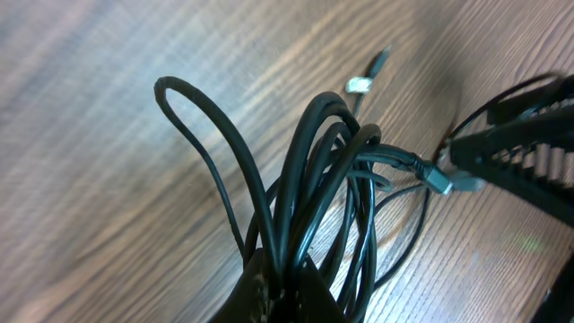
the spot at (557, 231) camera depth (inches): 12.4
camera range gap the spot at (170, 110) over the spot at (309, 297) (inches): 4.9
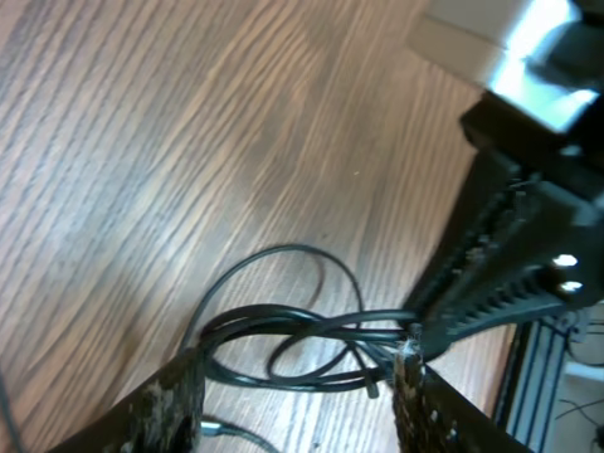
the spot at (471, 235) camera depth (inches): 5.9
camera range gap the spot at (363, 393) over the spot at (14, 184) (inches): 3.3
